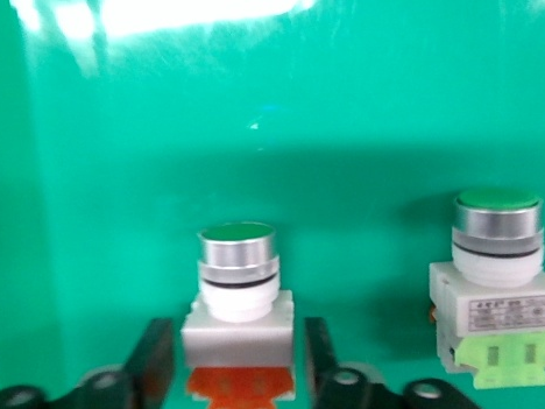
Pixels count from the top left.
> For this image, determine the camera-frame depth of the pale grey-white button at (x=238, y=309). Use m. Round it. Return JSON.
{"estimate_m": 0.15}
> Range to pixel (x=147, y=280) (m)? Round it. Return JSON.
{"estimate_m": 0.18}
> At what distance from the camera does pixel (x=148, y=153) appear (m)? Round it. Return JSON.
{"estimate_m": 0.16}
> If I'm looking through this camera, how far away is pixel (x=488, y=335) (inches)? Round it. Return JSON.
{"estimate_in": 6}
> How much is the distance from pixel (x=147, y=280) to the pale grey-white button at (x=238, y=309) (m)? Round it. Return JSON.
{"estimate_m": 0.04}
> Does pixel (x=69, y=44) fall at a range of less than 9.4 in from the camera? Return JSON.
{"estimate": true}
